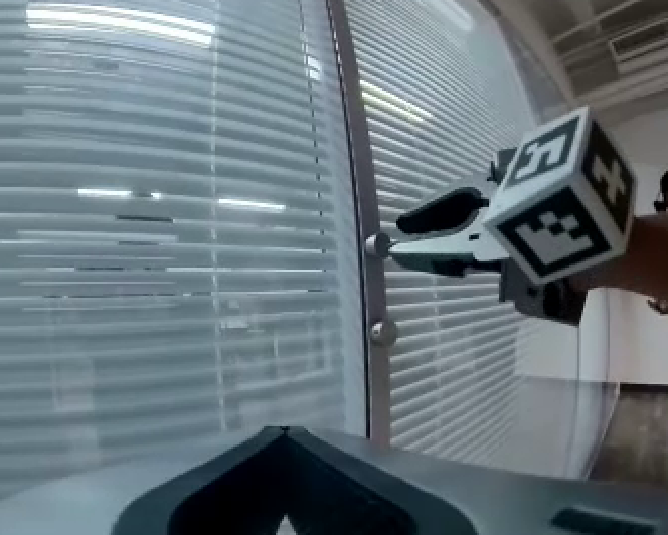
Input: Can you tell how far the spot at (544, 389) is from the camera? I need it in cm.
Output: Its depth is about 75.5 centimeters.
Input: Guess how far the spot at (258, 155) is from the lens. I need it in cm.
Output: Maybe 30.2 centimeters.
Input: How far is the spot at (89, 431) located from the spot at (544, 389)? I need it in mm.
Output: Roughly 1002 millimeters in a straight line.
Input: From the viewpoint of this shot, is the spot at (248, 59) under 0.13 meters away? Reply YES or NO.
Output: NO.
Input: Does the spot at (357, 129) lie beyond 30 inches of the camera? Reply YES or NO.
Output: NO.
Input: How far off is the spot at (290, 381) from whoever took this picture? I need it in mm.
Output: Maybe 290 millimeters.
